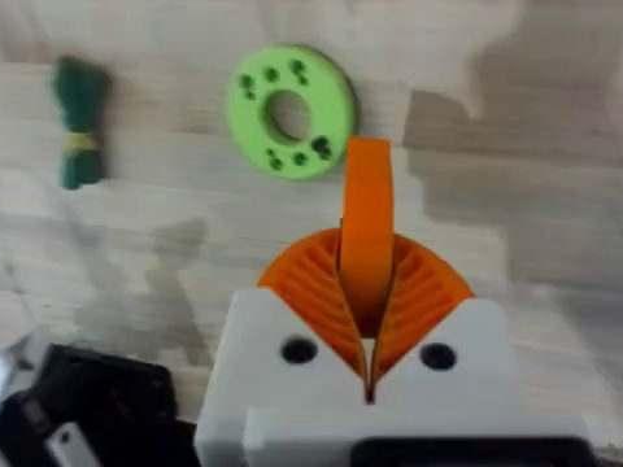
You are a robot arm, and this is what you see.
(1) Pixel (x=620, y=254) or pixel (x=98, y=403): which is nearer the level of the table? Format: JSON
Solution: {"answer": "pixel (x=620, y=254)"}
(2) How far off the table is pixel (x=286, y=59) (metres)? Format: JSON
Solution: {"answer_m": 0.021}
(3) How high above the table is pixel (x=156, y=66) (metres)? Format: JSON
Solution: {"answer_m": 0.000}
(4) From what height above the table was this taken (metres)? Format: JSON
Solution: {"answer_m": 0.320}
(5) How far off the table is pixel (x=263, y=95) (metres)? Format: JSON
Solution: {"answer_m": 0.020}
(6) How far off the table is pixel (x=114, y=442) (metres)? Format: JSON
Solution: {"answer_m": 0.036}
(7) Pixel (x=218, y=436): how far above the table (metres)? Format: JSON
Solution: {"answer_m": 0.269}
